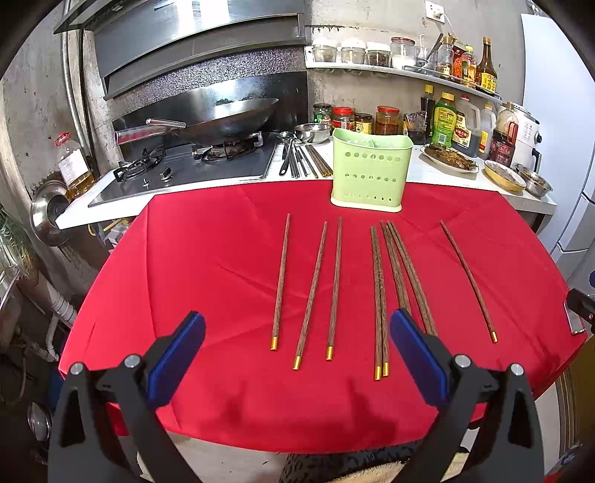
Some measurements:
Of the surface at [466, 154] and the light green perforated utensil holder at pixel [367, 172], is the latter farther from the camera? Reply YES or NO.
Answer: NO
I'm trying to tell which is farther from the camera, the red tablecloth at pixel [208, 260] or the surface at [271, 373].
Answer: red tablecloth at pixel [208, 260]
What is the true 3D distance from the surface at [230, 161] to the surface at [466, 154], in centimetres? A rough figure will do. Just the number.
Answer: 91
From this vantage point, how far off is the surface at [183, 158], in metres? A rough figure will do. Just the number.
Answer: 0.71
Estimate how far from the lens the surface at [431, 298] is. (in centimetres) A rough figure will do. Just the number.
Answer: 27
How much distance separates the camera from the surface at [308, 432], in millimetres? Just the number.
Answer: 171
